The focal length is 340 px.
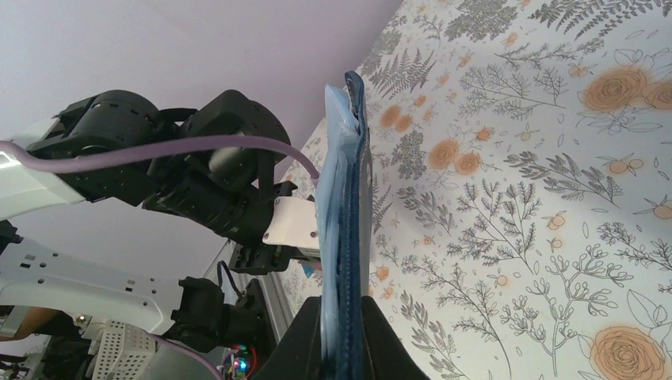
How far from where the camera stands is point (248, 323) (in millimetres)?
523

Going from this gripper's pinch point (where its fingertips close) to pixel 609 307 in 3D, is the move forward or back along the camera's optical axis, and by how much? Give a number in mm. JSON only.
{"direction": "forward", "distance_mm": 144}

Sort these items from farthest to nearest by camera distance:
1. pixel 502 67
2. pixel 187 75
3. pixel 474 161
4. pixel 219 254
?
pixel 219 254 > pixel 187 75 > pixel 502 67 > pixel 474 161

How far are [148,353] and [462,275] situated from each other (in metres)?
0.862

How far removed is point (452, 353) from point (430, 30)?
47.9 centimetres

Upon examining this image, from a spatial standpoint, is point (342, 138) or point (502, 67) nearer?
point (342, 138)

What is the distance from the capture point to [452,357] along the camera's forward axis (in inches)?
12.10

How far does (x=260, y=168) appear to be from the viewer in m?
0.285

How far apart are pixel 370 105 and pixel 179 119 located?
1.174 feet

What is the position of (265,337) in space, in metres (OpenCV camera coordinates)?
(-0.111, 0.225, 0.526)

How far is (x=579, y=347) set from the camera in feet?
0.796

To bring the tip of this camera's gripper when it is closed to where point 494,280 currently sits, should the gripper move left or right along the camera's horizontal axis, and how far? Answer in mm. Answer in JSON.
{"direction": "right", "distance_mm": 141}

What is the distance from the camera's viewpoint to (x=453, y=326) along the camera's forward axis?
31.9 centimetres

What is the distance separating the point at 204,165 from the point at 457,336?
27.3 centimetres

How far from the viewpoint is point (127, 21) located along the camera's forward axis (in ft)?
1.834

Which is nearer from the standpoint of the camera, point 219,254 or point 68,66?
point 68,66

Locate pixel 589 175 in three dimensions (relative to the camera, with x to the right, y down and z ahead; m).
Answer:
(0.213, -0.015, 0.284)

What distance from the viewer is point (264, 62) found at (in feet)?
2.179

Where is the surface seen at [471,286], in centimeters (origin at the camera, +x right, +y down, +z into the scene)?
(12.8, 8.9, 32.1)

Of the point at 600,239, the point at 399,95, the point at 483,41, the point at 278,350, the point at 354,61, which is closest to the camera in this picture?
the point at 278,350

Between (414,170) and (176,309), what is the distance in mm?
365

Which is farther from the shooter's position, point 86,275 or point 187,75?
point 187,75

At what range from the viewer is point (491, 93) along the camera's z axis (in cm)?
40.1

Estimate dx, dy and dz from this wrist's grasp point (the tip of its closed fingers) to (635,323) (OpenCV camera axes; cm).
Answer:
(19.8, 5.3, 13.0)

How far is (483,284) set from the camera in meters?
0.315

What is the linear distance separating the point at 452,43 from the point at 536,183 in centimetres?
27.7

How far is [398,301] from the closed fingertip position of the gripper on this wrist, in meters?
0.303
